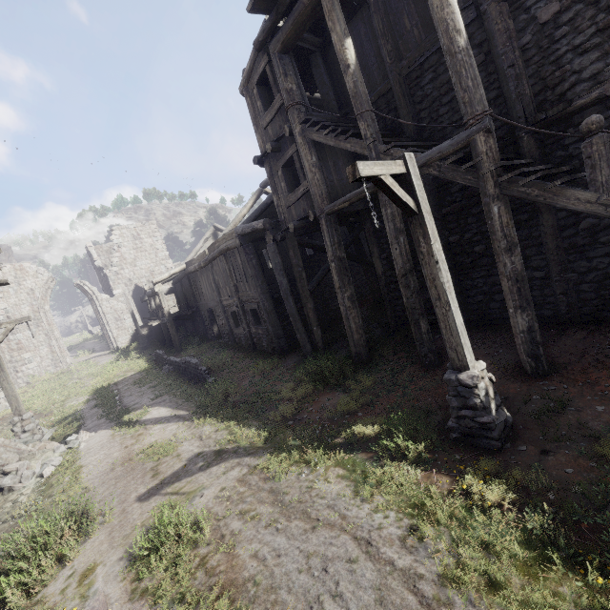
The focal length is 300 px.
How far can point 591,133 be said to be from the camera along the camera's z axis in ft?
15.6

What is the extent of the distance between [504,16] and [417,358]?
27.1ft

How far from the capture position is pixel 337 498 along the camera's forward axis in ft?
15.4

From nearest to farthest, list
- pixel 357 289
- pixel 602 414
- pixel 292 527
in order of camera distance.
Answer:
pixel 292 527 → pixel 602 414 → pixel 357 289

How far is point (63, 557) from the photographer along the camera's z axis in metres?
5.32

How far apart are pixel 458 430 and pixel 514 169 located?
19.1 feet

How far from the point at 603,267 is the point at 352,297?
5923 millimetres

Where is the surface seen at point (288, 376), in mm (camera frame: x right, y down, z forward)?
(-595, 2534, 10883)

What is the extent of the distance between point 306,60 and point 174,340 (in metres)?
17.0

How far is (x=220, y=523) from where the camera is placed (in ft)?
16.3

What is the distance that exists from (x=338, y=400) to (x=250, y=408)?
273 cm

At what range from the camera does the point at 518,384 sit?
627 centimetres

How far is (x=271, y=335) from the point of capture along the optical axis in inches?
545

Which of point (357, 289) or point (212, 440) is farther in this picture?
point (357, 289)

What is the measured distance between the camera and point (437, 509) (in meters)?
4.05

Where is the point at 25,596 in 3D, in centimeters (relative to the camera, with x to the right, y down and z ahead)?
(-430, 448, 469)

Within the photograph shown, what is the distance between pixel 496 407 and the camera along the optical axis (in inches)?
197

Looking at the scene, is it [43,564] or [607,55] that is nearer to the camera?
[43,564]

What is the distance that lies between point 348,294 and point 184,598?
7683 millimetres

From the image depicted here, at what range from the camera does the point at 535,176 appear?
532cm

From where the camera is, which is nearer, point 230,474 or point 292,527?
point 292,527

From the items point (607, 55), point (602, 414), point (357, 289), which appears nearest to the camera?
point (602, 414)

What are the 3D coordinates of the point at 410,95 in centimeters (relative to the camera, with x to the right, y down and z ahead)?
(300, -595, 868)
